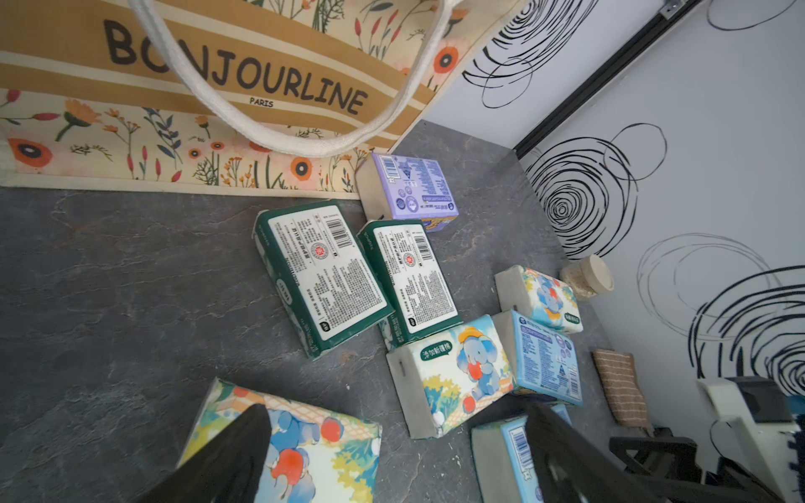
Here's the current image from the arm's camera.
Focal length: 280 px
The physical length of the purple pack located at 403,189 comes to roughly 14.8 cm.
The depth of the purple pack located at 403,189 is 38.5 cm.
From the look of it, the cream loop handle located at 275,140 is 23.2 cm from the camera.
The purple pack located at 403,189 and the cream loop handle located at 275,140 are 18.8 cm apart.
